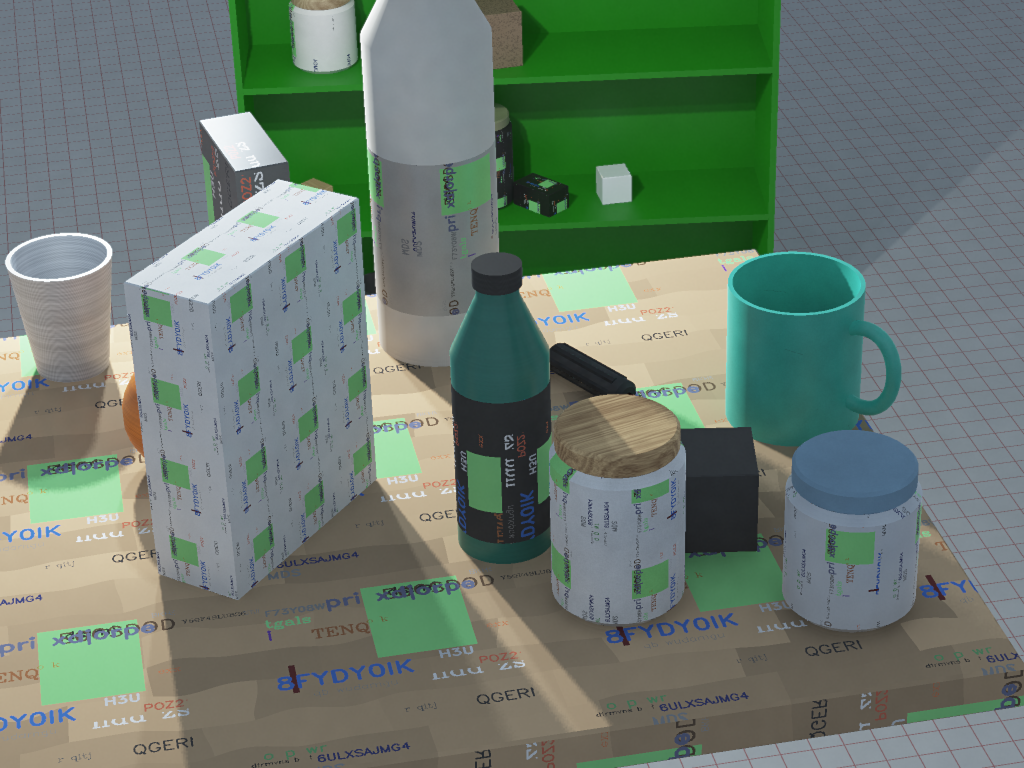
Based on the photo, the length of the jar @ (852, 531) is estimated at 0.1 m.
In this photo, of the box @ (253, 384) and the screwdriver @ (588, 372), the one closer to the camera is the box.
